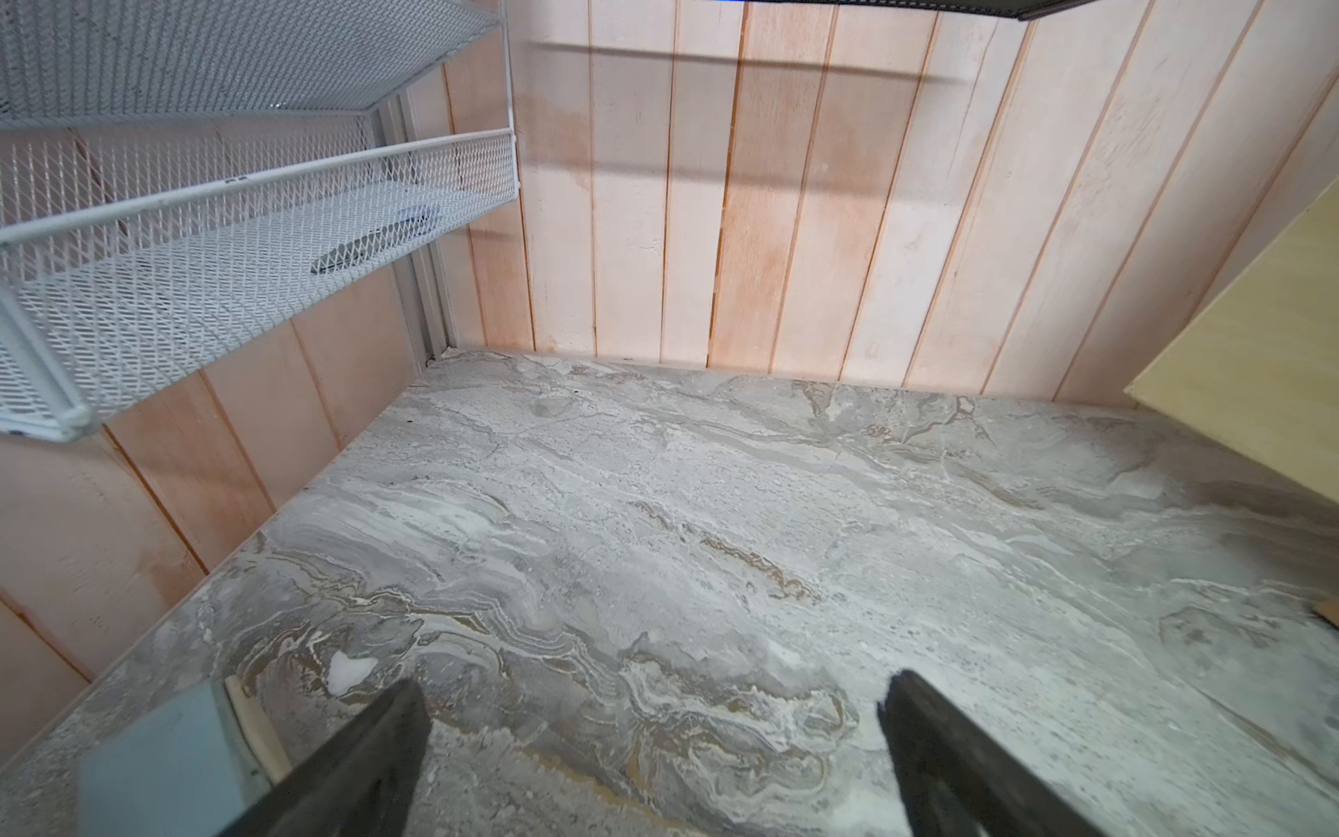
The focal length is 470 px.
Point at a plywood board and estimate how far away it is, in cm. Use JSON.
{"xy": [1076, 54], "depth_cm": 33.2}
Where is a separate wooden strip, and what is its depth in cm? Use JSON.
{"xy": [1192, 30], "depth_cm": 32.1}
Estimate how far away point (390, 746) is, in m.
0.08
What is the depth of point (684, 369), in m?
0.45
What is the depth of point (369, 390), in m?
0.42
